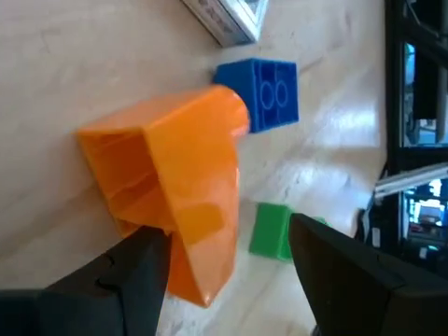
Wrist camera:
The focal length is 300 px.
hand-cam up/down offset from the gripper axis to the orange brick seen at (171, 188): Up by 2.2cm
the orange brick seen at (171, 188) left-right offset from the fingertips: Left by 1.8cm
